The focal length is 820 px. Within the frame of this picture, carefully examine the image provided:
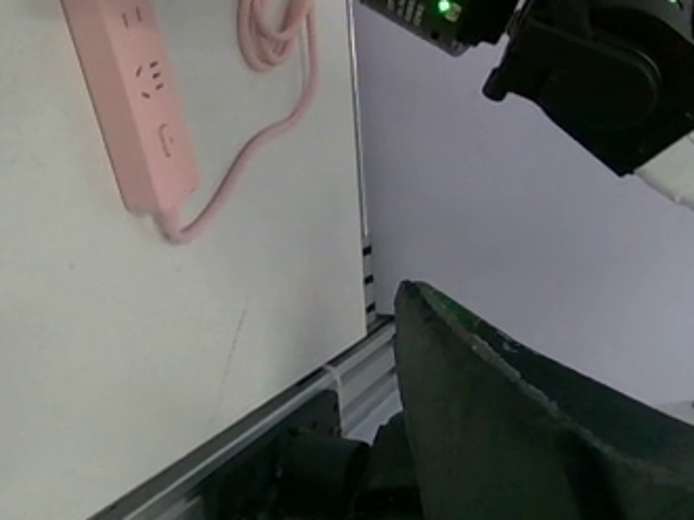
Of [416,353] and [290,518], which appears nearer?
[416,353]

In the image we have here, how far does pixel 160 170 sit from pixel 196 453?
20.1 centimetres

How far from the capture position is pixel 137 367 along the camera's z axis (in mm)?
475

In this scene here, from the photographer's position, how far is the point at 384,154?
2.829ft

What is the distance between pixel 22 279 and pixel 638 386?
0.606 meters

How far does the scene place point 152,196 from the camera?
1.442 ft

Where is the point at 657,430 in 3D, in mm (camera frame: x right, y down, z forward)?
(30, 17, 88)

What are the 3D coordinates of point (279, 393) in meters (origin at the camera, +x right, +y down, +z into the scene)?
(-0.053, 0.102, 0.644)

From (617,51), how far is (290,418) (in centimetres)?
41.3

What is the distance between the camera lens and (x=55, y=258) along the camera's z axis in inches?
16.03

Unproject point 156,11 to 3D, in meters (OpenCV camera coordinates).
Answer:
(-0.105, -0.137, 0.435)

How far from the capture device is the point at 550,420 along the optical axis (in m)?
0.089

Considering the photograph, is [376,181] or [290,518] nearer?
[290,518]

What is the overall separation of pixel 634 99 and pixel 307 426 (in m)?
0.419

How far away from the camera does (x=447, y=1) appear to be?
12.42 inches

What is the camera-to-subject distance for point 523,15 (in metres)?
0.303

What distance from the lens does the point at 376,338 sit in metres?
0.833

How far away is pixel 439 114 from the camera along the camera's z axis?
0.831 m

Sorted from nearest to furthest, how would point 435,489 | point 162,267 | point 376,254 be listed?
point 435,489
point 162,267
point 376,254

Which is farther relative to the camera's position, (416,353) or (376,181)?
(376,181)

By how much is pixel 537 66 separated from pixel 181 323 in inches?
11.62

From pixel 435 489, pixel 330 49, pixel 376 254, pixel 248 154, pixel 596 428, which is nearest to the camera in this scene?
pixel 596 428

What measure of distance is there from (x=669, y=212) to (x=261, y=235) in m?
0.380
